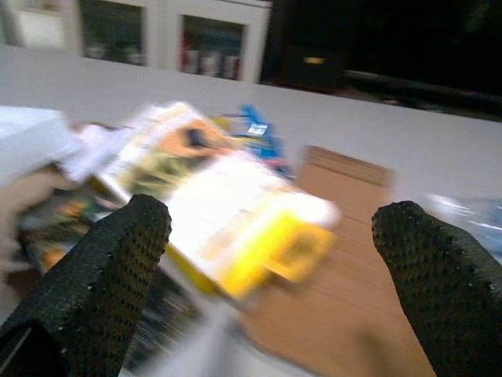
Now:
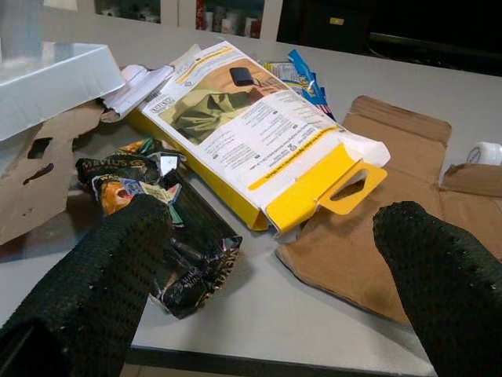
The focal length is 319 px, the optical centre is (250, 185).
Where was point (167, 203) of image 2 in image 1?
hidden
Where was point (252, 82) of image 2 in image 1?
[205, 145]
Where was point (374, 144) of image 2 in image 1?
[321, 204]
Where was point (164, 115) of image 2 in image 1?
[121, 180]
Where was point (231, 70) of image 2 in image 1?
[186, 132]
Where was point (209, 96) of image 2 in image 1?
[165, 160]
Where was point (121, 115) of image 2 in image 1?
[78, 181]
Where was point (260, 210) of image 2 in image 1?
[208, 280]
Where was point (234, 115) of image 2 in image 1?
[188, 180]
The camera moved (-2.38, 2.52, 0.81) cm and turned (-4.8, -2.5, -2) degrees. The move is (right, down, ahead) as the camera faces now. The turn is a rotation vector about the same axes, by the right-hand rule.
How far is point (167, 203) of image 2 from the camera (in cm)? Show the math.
Match in image 1: hidden, so can't triangulate
Depth by eye: about 18.4 cm
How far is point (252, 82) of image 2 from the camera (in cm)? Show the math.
Match in image 1: (205, 145)
Lens distortion: small
Corrected for the turn = (205, 145) rotated by (4.8, 2.5, 2) degrees = (220, 116)
Disparity in y = 116 - 82 = 34 px
Pixels from centre = 116 - 185 = -69 px
Depth = (focal length * move down - pixels from centre * move ahead) / disparity = (319 * 2.52 - (-69) * 0.81) / 34 = (803.88 - (-55.89)) / 34 = 859.77 / 34 = 25.3 cm
